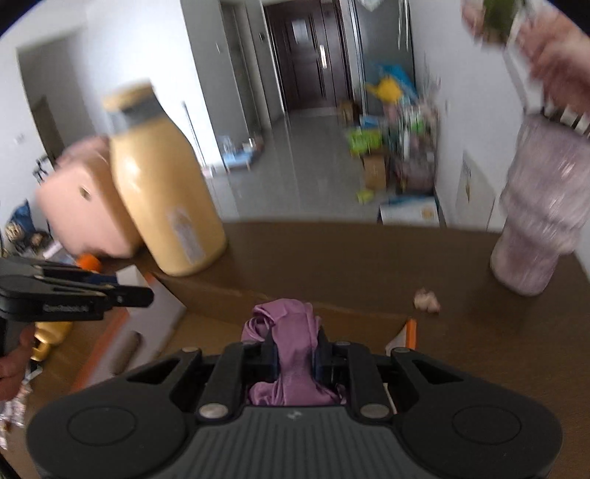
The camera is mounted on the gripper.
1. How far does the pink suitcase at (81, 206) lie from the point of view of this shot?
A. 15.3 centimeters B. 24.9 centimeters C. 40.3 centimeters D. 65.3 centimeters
C
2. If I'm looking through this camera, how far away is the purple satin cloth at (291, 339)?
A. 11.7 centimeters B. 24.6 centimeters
A
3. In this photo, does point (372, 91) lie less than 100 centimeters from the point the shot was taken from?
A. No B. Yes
A
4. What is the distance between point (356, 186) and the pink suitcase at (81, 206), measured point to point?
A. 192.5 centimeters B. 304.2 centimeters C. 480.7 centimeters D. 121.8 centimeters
A
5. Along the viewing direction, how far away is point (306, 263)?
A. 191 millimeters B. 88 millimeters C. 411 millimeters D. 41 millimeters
C
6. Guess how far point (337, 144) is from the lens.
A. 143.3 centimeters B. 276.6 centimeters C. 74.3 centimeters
B
